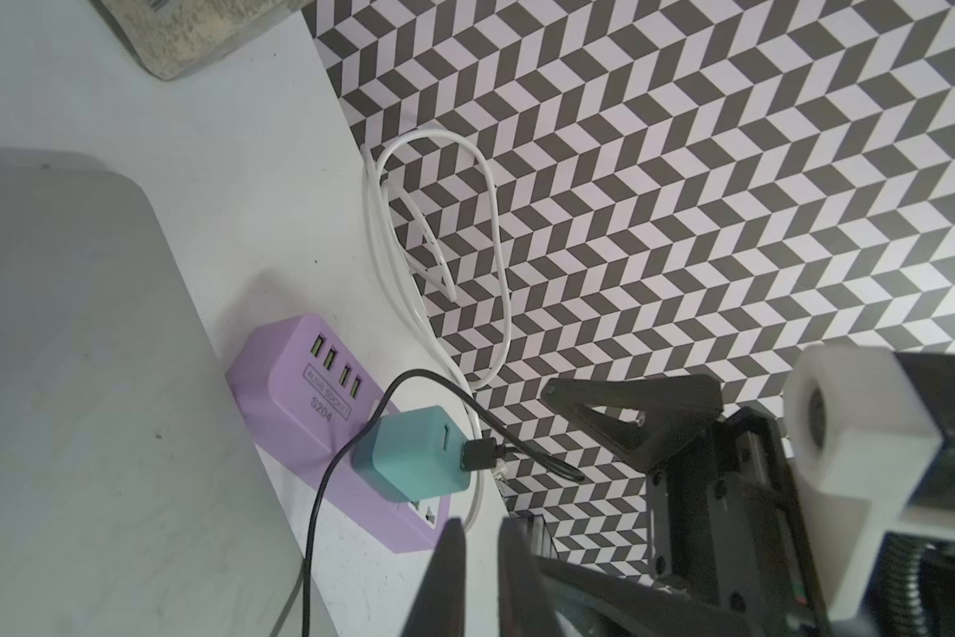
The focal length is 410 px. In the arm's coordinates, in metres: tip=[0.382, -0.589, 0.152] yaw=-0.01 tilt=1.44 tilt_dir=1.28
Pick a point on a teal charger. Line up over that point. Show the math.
Teal charger: pixel (409, 455)
Where the gripper would land: (124, 581)
Error right in the picture ≈ 0.069 m
Error up in the picture ≈ 0.056 m
Picture right, in the arm's axes = (cos(yaw), sin(yaw)) = (cos(-0.01), sin(-0.01)) = (1.000, -0.010)
Picture up, in the arm's axes = (-sin(yaw), cos(yaw)) = (0.010, 1.000)
Move = error right * picture right + error up * picture up = 0.069 * (1.000, -0.010) + 0.056 * (0.010, 1.000) = (0.070, 0.055) m
New position = tip + move = (0.382, -0.589) + (0.070, 0.055) = (0.452, -0.534) m
Distance to move = sqrt(0.070^2 + 0.055^2) = 0.089 m
Already lined up (within 0.02 m)? 0.089 >= 0.02, so no
